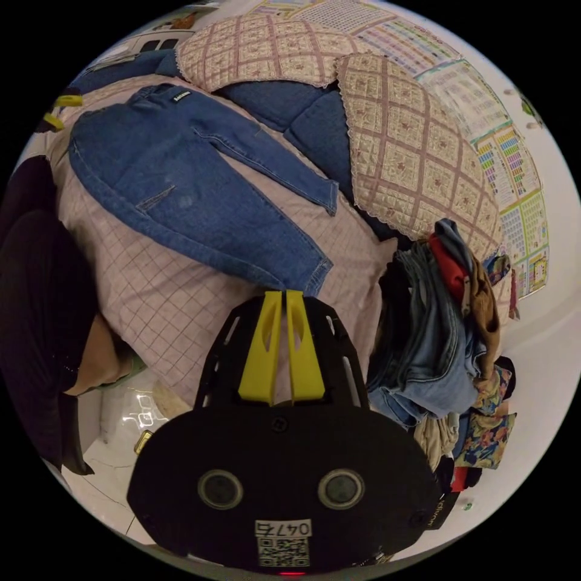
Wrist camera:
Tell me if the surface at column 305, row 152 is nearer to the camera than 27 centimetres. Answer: No.
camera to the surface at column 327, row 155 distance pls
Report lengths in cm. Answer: 44.9
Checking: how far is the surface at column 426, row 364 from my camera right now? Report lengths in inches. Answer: 7.9
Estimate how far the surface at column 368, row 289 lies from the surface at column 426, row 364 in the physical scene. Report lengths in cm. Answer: 24.5
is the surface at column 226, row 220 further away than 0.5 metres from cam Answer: No.
